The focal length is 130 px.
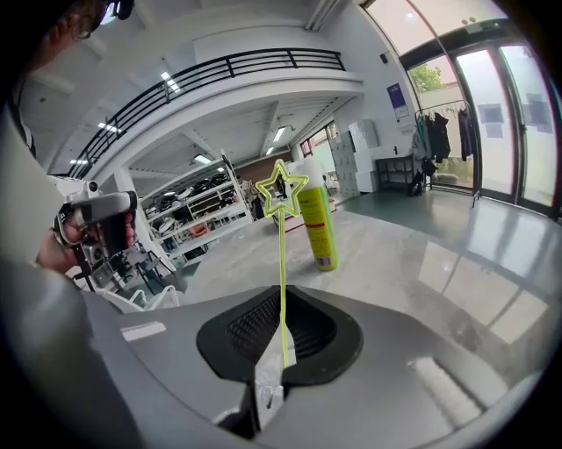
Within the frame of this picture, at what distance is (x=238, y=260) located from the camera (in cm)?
45.2

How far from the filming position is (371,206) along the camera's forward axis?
216.4 centimetres

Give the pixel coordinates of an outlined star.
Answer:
(281,192)

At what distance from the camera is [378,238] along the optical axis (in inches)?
12.08

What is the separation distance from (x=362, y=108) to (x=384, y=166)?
1.50 metres

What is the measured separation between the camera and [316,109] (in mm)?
3194

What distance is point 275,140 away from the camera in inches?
172.73

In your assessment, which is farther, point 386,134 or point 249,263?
point 386,134

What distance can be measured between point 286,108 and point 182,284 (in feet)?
14.45

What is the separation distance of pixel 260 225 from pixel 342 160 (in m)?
3.56

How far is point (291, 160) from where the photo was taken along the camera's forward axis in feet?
17.60

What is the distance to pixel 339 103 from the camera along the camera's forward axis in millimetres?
2716

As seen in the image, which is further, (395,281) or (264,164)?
(264,164)

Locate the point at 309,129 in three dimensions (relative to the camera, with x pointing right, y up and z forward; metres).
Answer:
(1.032, 3.528, 4.442)

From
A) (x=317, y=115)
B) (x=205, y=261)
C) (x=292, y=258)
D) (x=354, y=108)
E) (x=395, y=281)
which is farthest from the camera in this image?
(x=317, y=115)

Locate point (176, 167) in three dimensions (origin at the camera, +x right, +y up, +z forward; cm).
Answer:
(-356.9, 181.4, 355.2)

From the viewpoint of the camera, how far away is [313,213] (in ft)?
0.76

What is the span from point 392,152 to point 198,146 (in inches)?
191.29
